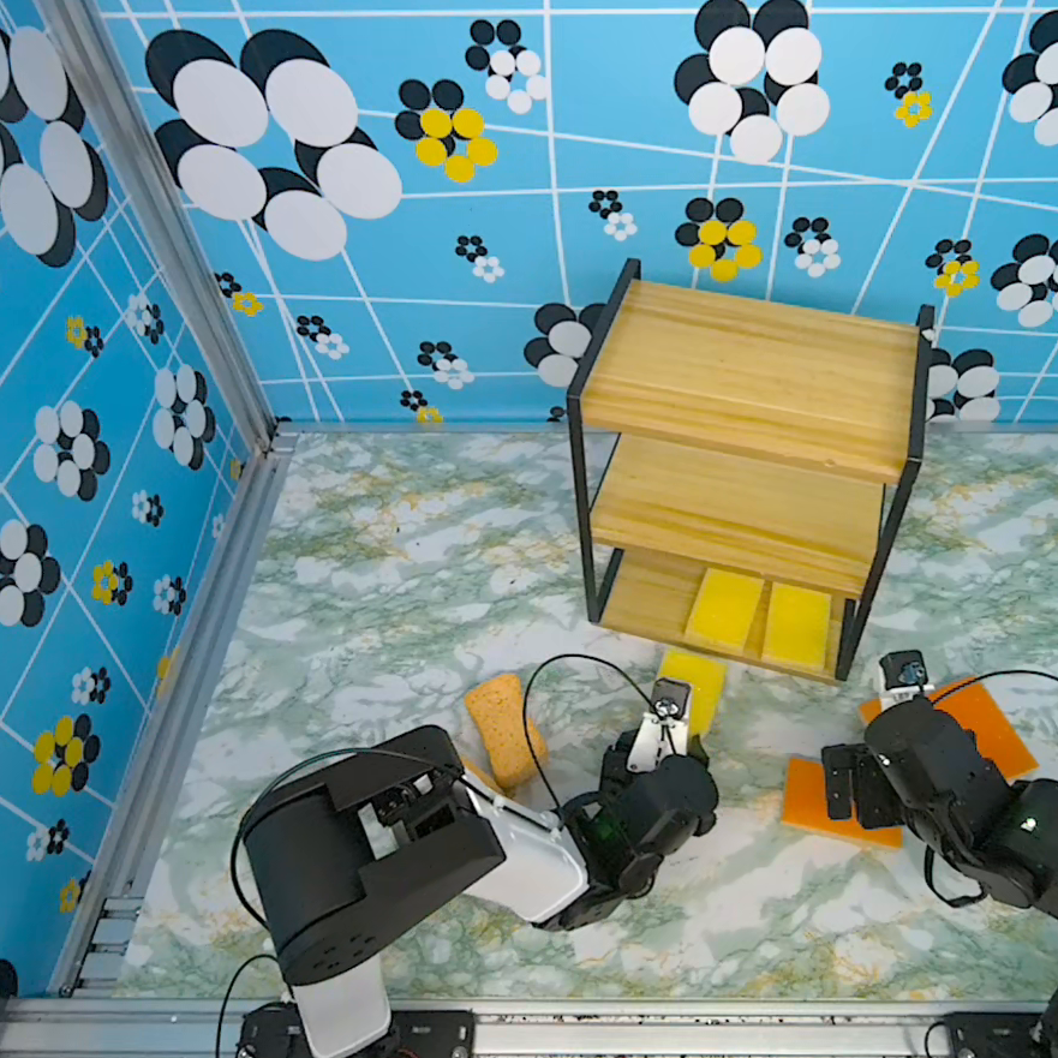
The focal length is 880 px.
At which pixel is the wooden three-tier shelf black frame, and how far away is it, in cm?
(715, 431), 75.5 cm
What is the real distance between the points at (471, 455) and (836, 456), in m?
0.605
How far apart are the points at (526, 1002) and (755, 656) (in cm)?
41.1
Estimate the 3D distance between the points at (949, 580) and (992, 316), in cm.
34.5
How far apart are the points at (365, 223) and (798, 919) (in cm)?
87.9
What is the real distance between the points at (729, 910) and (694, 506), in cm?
39.2
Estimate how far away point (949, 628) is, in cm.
103.1
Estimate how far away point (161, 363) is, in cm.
102.5
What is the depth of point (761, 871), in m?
0.858
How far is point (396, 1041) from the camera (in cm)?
66.9
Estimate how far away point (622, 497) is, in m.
0.936
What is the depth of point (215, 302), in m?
1.091
